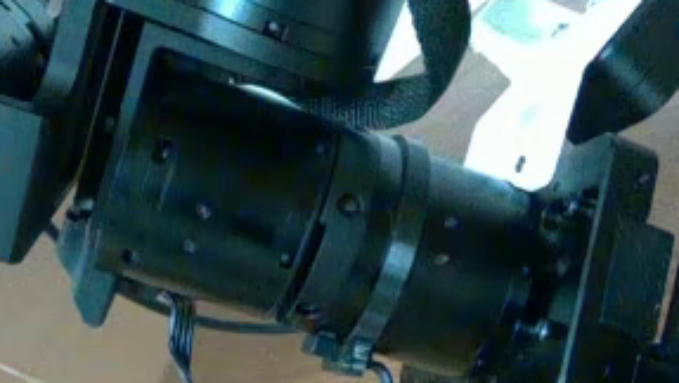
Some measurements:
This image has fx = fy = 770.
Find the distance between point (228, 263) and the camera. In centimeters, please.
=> 18.1 centimeters
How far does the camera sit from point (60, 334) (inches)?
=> 38.6 inches
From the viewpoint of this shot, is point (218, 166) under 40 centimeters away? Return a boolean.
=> true
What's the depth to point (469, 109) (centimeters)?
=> 62.9 centimeters
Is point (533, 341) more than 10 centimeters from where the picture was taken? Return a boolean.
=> true
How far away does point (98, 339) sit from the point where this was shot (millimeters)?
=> 1003 millimeters
